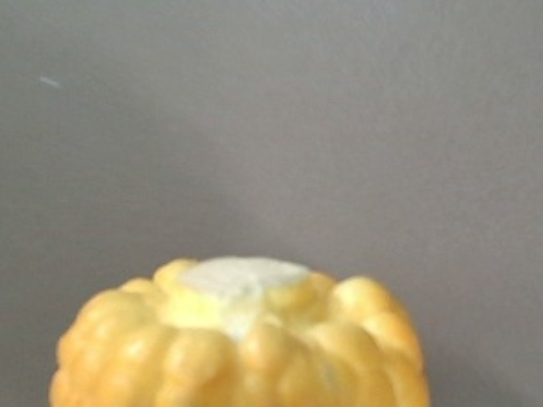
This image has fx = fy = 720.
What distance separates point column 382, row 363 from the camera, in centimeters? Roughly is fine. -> 9
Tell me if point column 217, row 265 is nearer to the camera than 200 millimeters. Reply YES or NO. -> YES
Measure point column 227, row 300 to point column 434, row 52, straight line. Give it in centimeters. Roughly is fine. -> 11
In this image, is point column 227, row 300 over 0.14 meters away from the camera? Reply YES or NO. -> NO
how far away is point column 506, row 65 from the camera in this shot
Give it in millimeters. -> 172
